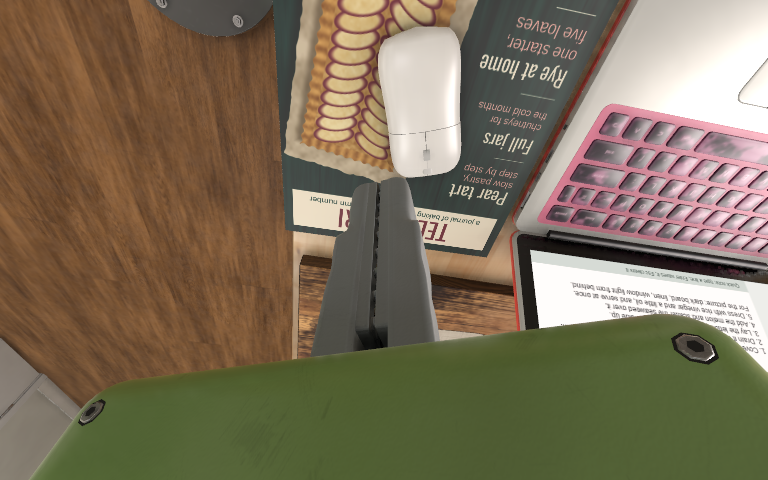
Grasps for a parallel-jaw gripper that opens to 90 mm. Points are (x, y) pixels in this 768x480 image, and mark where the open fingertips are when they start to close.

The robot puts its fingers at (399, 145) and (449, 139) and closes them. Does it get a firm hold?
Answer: No

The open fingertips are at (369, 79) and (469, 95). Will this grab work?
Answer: Yes

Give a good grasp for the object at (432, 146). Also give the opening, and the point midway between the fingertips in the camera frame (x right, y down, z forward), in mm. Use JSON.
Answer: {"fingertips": [[373, 117], [472, 101]], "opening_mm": 76, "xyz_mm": [29, -101, 233]}

